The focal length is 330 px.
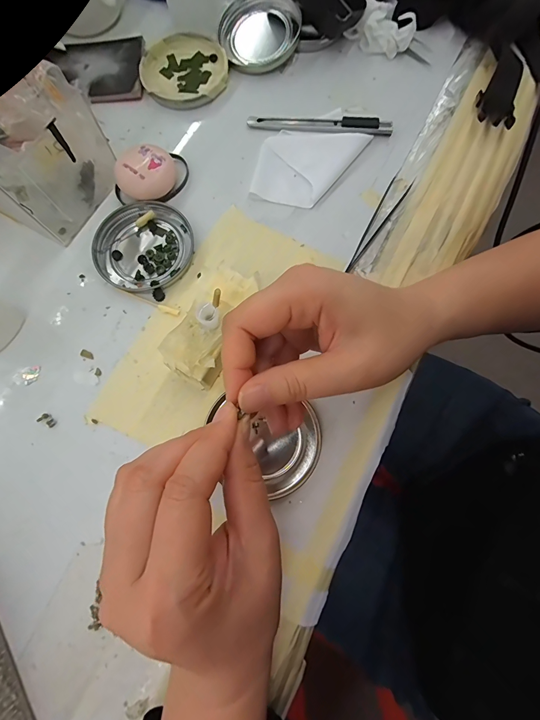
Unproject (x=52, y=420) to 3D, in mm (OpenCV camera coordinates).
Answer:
(-159, 45, 243)

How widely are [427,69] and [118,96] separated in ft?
0.956

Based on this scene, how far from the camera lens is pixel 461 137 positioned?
0.281 meters

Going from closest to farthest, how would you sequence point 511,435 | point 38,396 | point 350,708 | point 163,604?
point 163,604
point 38,396
point 511,435
point 350,708

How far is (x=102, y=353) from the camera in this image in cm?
25.5

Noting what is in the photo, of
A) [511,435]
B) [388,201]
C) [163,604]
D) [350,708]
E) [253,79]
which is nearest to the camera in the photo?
[163,604]

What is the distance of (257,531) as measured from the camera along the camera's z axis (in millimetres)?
148

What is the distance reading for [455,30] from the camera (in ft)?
1.044

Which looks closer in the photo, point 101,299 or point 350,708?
point 101,299

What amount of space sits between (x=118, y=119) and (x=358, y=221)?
0.789 ft

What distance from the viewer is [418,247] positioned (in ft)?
0.869

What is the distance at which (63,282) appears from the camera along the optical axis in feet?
0.884

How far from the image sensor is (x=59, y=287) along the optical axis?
10.59 inches

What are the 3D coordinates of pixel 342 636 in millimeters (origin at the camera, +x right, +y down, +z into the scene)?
(82, 310, 372)

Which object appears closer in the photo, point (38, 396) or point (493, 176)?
point (38, 396)

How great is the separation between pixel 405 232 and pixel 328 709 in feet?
2.813

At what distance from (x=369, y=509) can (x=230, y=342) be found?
1.117ft

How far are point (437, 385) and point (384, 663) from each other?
0.302m

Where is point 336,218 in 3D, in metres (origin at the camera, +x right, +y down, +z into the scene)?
(0.056, -0.118, 0.276)

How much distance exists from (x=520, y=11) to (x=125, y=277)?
0.415 meters

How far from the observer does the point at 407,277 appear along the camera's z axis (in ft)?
0.857

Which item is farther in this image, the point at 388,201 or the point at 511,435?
the point at 511,435

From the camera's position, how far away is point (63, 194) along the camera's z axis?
0.258 m
